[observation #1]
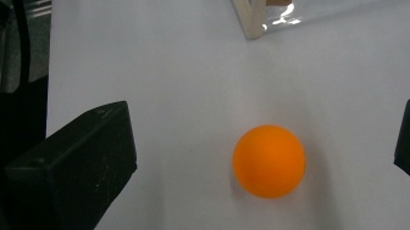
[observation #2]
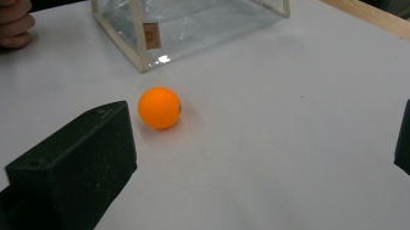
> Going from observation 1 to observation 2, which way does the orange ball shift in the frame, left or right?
left
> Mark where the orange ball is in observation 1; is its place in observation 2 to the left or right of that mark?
left
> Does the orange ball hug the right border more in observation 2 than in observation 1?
no
